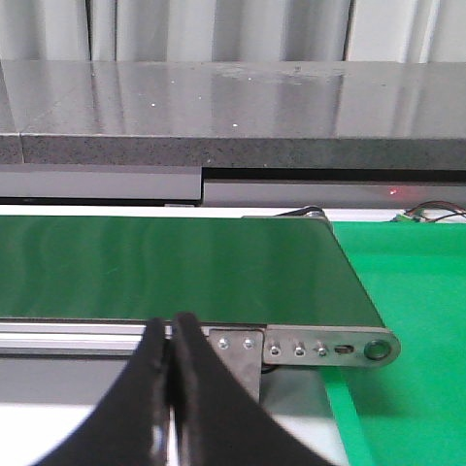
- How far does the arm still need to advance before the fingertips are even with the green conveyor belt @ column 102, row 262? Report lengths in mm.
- 236 mm along the approach axis.
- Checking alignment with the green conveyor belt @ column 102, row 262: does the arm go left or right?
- Left, as far as I can tell.
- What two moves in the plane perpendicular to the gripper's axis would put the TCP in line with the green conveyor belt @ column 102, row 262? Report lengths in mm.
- The gripper should go 55 mm to the left and 88 mm down.
